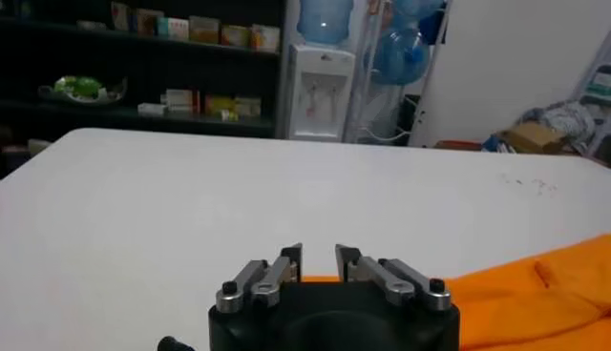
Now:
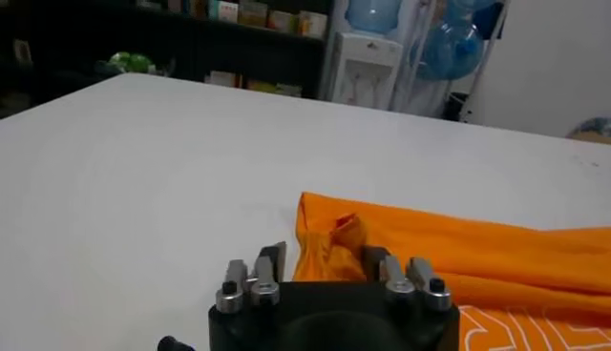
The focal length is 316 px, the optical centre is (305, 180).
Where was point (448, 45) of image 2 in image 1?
[397, 53]
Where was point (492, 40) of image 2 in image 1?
[437, 45]
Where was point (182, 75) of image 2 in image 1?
[136, 99]
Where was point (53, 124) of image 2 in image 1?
[3, 215]
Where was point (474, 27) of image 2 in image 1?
[419, 34]
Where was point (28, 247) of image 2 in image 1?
out of view
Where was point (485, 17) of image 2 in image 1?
[428, 25]
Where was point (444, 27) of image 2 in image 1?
[392, 35]
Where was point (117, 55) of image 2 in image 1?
[63, 80]
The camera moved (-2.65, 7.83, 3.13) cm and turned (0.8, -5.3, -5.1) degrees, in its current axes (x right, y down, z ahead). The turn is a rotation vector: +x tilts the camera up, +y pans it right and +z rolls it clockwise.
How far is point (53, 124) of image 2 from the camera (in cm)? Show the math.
Match in image 1: (3, 215)
Lens distortion: small
With the camera's turn undone = (3, 215) rotated by (-0.8, 5.3, 5.1) degrees = (52, 193)
Shift in y = 193 − 124 = 69 px
Pixels from centre = 193 − 180 = 13 px
Depth = (focal length × move down − pixels from centre × move ahead) ÷ shift = (316 × 7.83 − 13 × 3.13) ÷ 69 = (2474.28 − 40.69) ÷ 69 = 2433.59 ÷ 69 = 35.3 cm
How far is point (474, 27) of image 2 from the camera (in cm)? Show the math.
Match in image 1: (419, 34)
Lens distortion: small
With the camera's turn undone = (419, 34) rotated by (-0.8, 5.3, 5.1) degrees = (465, 46)
Shift in y = 46 − 27 = 19 px
Pixels from centre = 46 − 180 = -134 px
Depth = (focal length × move down − pixels from centre × move ahead) ÷ shift = (316 × 7.83 − (-134) × 3.13) ÷ 19 = (2474.28 − (-419.42)) ÷ 19 = 2893.7 ÷ 19 = 152.3 cm
